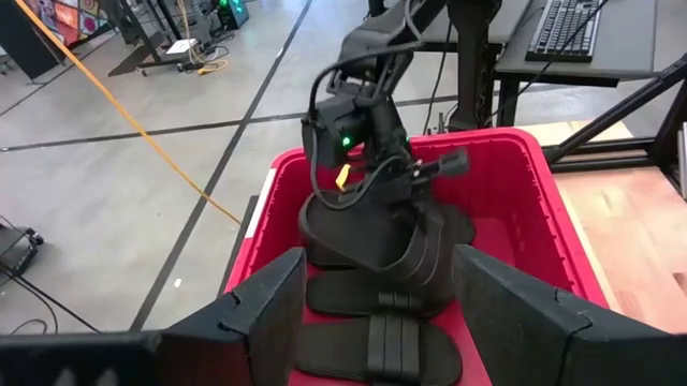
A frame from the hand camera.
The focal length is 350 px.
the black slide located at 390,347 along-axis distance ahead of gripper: 0.300 metres
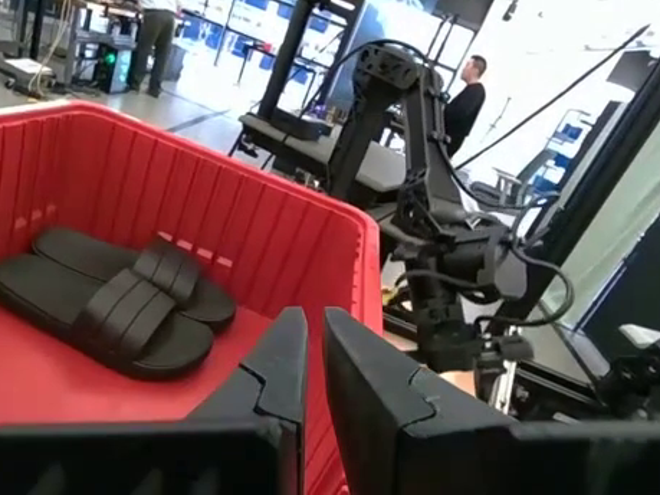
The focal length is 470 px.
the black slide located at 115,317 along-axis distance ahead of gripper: 0.345 metres
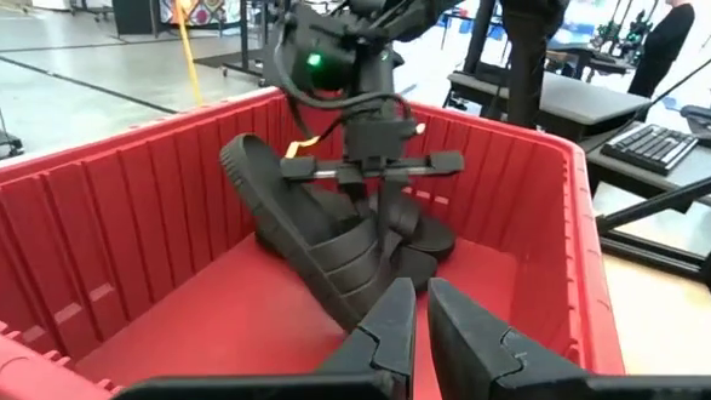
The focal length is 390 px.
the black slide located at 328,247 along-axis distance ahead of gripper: 0.223 metres
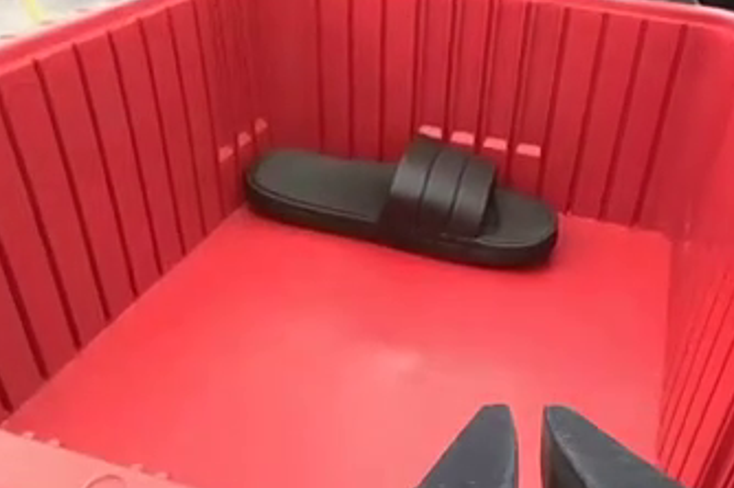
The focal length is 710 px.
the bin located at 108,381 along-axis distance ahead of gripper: 0.317 metres
